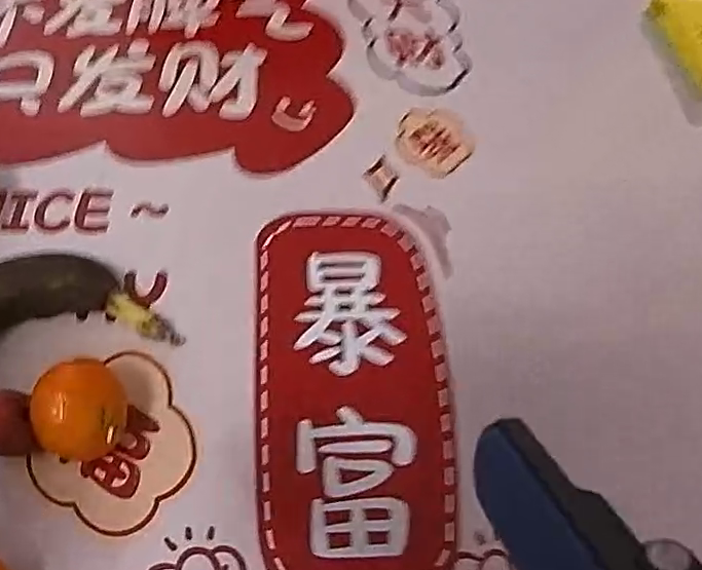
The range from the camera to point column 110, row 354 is 29.5 cm.
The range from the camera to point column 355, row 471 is 28.2 cm.
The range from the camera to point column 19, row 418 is 24.3 cm.
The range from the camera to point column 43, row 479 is 25.6 cm.
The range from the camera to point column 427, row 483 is 28.3 cm.
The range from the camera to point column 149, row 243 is 33.2 cm.
